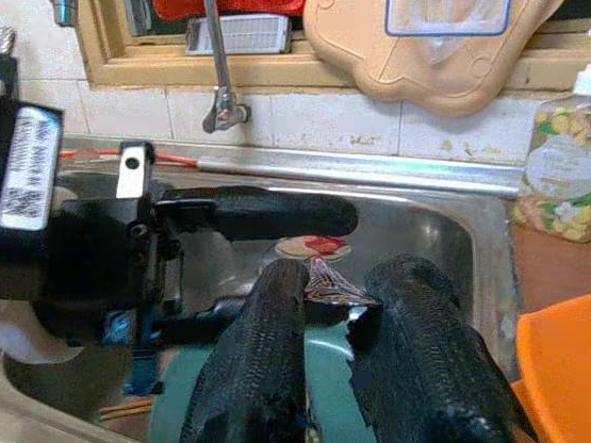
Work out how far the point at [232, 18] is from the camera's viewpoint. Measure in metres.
0.64 metres.
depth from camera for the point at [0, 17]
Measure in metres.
0.78 metres.
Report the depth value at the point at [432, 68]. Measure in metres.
0.50 metres.
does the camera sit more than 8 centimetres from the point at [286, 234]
Yes.
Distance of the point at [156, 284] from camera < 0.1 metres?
No.
